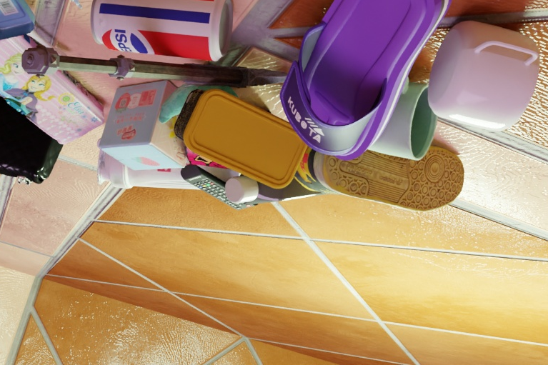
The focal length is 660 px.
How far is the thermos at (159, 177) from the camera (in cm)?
99.6
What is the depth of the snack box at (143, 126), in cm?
88.2
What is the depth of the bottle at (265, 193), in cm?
93.5
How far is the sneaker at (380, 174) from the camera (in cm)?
85.4
